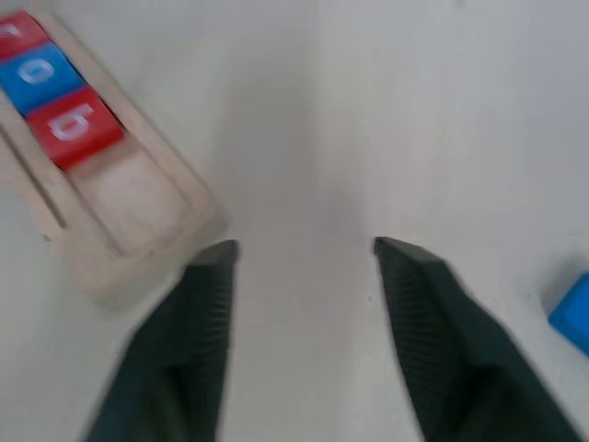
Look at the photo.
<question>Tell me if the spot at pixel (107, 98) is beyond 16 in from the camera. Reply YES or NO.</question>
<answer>NO</answer>
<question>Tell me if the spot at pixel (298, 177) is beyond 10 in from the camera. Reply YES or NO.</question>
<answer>NO</answer>
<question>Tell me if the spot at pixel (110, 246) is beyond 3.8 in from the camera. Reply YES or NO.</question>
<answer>YES</answer>
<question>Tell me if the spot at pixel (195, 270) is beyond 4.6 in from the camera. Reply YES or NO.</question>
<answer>NO</answer>
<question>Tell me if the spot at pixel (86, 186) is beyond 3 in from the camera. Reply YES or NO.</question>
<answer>YES</answer>
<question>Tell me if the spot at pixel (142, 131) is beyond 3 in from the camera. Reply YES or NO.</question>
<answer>YES</answer>
